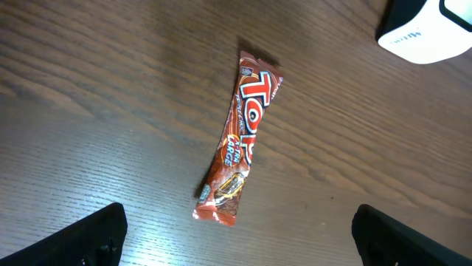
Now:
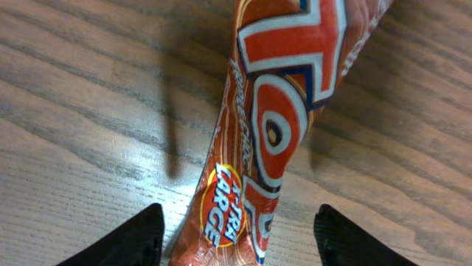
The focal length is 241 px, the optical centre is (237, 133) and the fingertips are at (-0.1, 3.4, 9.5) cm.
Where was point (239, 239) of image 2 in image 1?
[240, 161]
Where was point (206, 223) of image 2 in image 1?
[224, 159]
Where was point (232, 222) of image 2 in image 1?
[236, 156]
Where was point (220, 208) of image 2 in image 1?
[230, 152]
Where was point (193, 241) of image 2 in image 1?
[219, 167]
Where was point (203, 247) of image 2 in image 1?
[224, 168]
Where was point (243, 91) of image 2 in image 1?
[240, 104]
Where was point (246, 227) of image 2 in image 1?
[242, 155]
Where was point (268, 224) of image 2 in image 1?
[252, 148]
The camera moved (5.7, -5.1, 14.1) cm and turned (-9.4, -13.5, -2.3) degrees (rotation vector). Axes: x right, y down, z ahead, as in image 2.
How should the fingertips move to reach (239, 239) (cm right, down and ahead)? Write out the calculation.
Same point in image 1: (240, 161)
Lens distortion: small
Corrected for the turn = (240, 161) rotated by (9.4, 13.5, 2.3) degrees = (298, 123)
Shift in y = 123 − 239 = -116 px
Pixels from centre = 123 − 133 = -10 px
Depth = (focal length × move down − pixels from centre × move ahead) ÷ shift = (241 × (-5.1) − (-10) × 14.1) ÷ (-116) = (-1229.1 − (-141)) ÷ (-116) = -1088.1 ÷ (-116) = 9.4 cm
Right of the camera = (x − centre x) × depth ÷ focal length = (239 − 237) × 9.4 ÷ 241 = 0.1 cm
Down from the camera = (y − centre y) × depth ÷ focal length = (239 − 133) × 9.4 ÷ 241 = 4.1 cm
Offset = (right, down, depth) − fingertips = (0.1, 4.1, 9.4) − (-0.1, 3.4, 9.5) = (0.2, 0.7, -0.1) cm
Between the fingers? yes
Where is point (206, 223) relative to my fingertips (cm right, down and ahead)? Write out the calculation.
Same point in image 1: (224, 159)
Lens distortion: small
Corrected for the turn = (224, 159) rotated by (9.4, 13.5, 2.3) degrees = (281, 120)
Shift in y = 120 − 223 = -103 px
Pixels from centre = 120 − 133 = -13 px
Depth = (focal length × move down − pixels from centre × move ahead) ÷ shift = (241 × (-5.1) − (-13) × 14.1) ÷ (-103) = (-1229.1 − (-183.3)) ÷ (-103) = -1045.8 ÷ (-103) = 10.2 cm
Right of the camera = (x − centre x) × depth ÷ focal length = (206 − 237) × 10.2 ÷ 241 = -1.3 cm
Down from the camera = (y − centre y) × depth ÷ focal length = (223 − 133) × 10.2 ÷ 241 = 3.8 cm
Offset = (right, down, depth) − fingertips = (-1.3, 3.8, 10.2) − (-0.1, 3.4, 9.5) = (-1.2, 0.4, 0.7) cm
Between the fingers? yes
